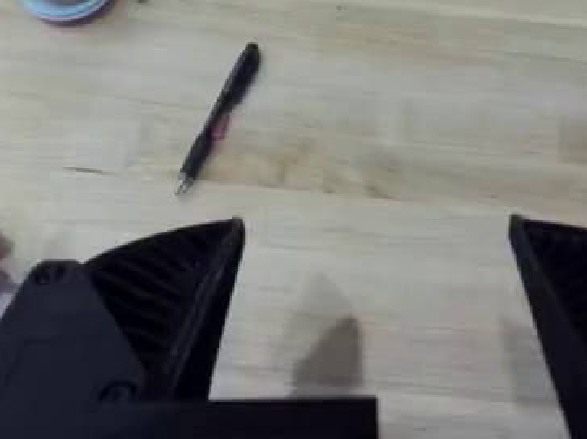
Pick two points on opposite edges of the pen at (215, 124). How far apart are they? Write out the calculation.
Actual size ≈ 13.8 cm
Endpoints: (178, 194), (257, 47)
Apparent size = √((257 − 178)² + (194 − 47)²) = 167 px
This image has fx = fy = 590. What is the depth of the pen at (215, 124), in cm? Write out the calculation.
Depth = focal length × actual size ÷ apparent size = 590 × 13.8 ÷ 167 = 48.8 cm
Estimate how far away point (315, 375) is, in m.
0.397
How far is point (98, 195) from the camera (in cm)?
44.5
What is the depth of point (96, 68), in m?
0.490
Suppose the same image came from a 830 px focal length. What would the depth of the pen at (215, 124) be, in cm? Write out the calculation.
Depth = focal length × actual size ÷ apparent size = 830 × 13.8 ÷ 167 = 68.6 cm
